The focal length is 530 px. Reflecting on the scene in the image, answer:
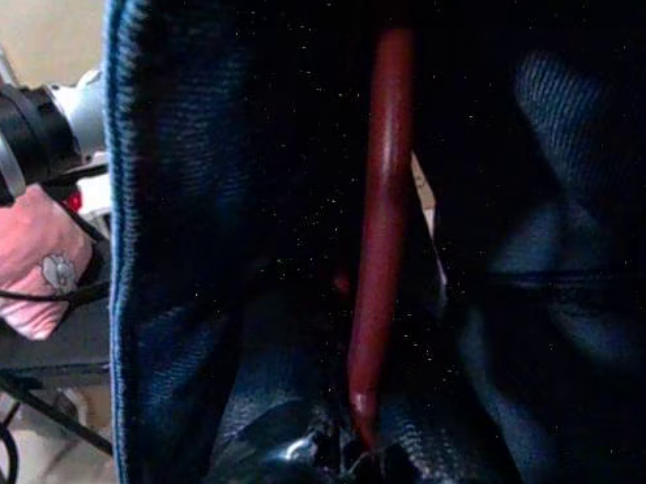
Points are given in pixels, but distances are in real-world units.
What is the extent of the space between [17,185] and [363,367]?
312mm

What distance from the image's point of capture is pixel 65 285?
2.903 ft

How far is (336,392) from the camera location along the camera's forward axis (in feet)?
0.20

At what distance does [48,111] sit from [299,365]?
11.81 inches

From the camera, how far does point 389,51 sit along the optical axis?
5.6 cm

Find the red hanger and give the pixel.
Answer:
(381,205)

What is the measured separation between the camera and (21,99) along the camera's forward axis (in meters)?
0.29

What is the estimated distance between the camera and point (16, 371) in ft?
2.72

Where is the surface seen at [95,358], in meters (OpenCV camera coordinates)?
(-0.367, 0.187, 0.826)

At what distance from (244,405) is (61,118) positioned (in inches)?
11.80

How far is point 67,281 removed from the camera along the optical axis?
2.911 ft

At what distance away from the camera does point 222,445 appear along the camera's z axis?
0.195 ft

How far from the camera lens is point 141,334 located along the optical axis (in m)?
0.07

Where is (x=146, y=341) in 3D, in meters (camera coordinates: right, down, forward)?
(-0.026, 0.014, 0.075)

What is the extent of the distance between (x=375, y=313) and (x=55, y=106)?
307 mm
